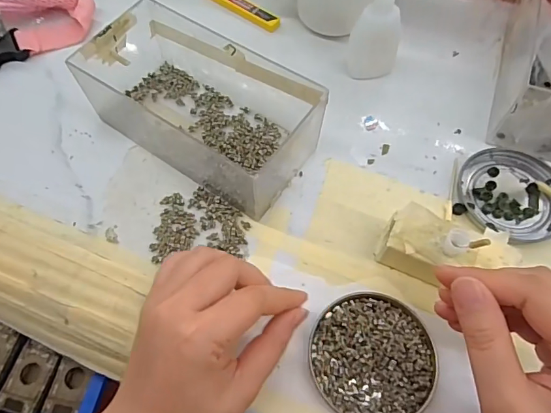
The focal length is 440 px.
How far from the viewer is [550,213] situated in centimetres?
33.8

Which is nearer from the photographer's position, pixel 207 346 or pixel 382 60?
pixel 207 346

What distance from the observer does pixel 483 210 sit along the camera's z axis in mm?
341

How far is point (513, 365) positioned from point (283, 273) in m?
0.152

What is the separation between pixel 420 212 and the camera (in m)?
0.298

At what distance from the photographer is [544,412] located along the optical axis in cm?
19.5

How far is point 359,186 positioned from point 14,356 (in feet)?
1.607

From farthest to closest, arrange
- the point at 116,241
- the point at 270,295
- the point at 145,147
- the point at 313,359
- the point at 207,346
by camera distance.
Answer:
the point at 145,147 > the point at 116,241 > the point at 313,359 > the point at 270,295 > the point at 207,346

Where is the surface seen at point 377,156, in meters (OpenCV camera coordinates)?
(0.084, -0.042, 0.363)

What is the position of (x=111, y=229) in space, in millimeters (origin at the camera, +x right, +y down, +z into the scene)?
(-127, 18, 332)

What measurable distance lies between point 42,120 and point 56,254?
13.7 cm

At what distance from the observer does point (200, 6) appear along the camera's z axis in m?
0.444

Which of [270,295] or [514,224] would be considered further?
[514,224]

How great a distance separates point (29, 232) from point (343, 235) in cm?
23.8

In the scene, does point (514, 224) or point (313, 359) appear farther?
point (514, 224)

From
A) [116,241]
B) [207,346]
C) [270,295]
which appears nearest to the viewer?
[207,346]

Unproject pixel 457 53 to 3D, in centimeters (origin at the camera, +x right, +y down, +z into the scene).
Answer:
(17.4, -14.6, 41.7)

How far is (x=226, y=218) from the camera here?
0.331m

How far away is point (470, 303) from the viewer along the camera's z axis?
0.211 meters

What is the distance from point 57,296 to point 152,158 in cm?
12.8

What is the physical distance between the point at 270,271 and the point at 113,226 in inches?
5.00

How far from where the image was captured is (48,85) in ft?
1.306

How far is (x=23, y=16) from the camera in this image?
414 mm
